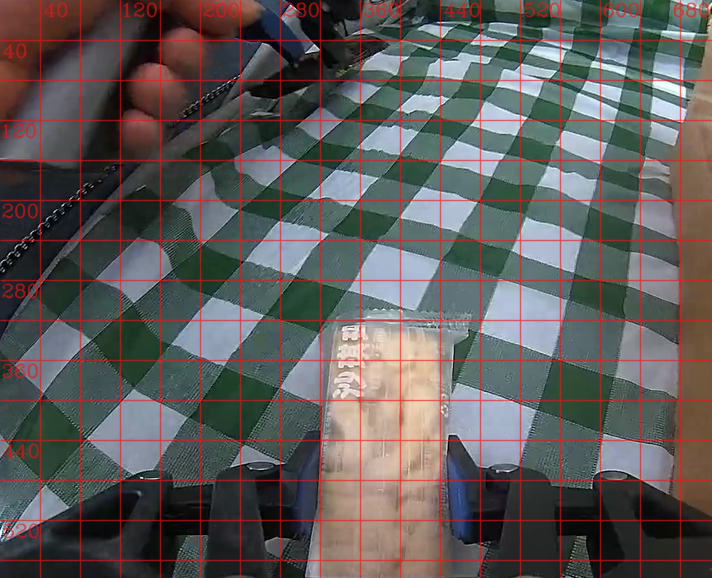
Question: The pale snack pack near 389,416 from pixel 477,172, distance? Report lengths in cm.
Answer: 20.1 cm

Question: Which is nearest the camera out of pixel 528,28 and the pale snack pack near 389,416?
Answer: the pale snack pack near 389,416

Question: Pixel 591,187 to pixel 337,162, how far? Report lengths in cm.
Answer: 15.8 cm

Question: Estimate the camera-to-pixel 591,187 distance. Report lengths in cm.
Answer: 27.2 cm

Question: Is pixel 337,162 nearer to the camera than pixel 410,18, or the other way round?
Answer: pixel 337,162

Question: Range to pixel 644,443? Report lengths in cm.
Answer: 15.9 cm

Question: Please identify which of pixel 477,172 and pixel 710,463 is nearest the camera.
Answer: pixel 710,463

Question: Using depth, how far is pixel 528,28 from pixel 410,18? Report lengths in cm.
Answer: 13.3 cm

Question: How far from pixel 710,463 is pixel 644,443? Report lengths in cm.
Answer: 3.8 cm

